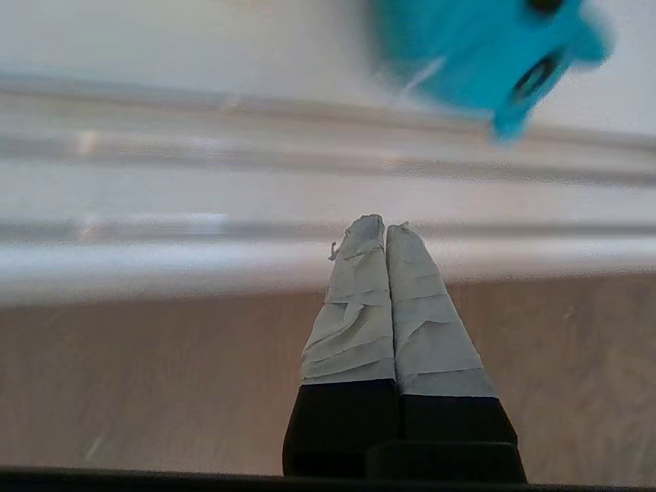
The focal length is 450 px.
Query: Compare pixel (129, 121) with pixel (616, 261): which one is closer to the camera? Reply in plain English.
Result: pixel (129, 121)
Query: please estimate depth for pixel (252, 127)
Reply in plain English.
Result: That's 25.2 cm.
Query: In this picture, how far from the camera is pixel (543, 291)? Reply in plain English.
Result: Pixel (543, 291) sits about 42.1 cm away.
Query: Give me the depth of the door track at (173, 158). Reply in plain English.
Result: I'd say 23.8 cm.
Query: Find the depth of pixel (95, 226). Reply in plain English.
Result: Depth: 22.3 cm.
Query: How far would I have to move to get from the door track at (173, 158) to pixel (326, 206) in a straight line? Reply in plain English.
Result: Roughly 9.0 cm.
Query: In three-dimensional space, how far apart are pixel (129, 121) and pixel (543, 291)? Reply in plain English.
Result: Looks like 38.0 cm.
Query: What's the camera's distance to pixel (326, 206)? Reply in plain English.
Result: Roughly 27.0 cm.
